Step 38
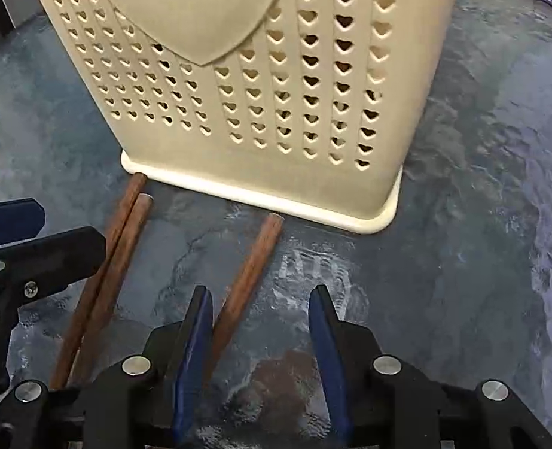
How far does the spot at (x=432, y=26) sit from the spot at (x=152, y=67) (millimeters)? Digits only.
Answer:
88
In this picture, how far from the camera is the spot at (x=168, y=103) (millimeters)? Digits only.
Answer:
126
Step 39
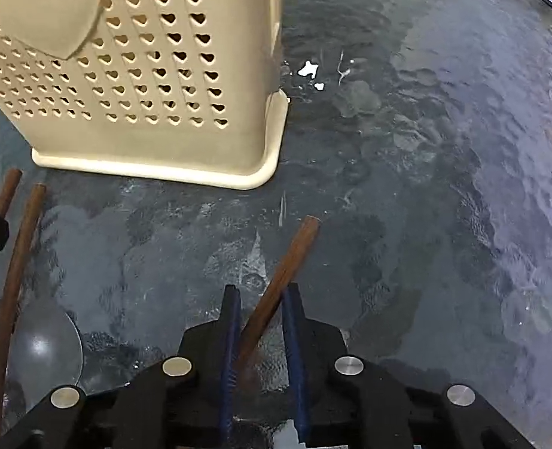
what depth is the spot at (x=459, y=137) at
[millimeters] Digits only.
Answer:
170
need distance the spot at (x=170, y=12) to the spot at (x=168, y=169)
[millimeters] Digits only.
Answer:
81
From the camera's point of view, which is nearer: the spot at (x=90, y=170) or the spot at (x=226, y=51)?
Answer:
spot at (x=226, y=51)
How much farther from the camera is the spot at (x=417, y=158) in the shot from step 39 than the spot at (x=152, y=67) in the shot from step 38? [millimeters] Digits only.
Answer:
54
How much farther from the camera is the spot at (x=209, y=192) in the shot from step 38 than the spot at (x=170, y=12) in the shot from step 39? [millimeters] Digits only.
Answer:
78
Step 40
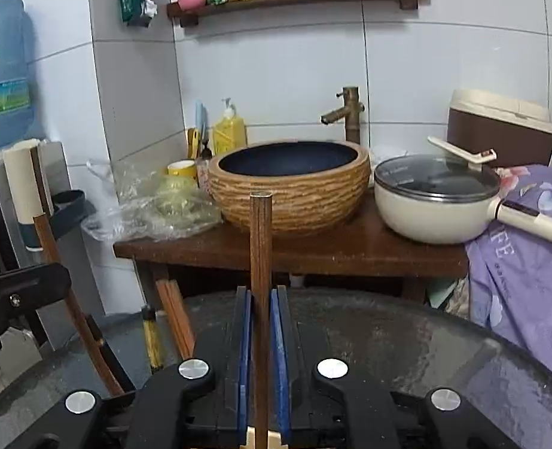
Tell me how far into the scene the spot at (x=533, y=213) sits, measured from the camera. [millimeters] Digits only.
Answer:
571
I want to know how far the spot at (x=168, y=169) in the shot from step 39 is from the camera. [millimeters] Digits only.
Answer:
155
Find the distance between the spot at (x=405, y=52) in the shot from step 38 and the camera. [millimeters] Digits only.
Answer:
77
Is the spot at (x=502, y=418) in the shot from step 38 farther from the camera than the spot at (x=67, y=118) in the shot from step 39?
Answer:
no
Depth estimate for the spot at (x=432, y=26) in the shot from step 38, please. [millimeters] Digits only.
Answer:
70
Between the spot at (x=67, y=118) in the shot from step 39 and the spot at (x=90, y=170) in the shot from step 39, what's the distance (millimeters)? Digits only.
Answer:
35
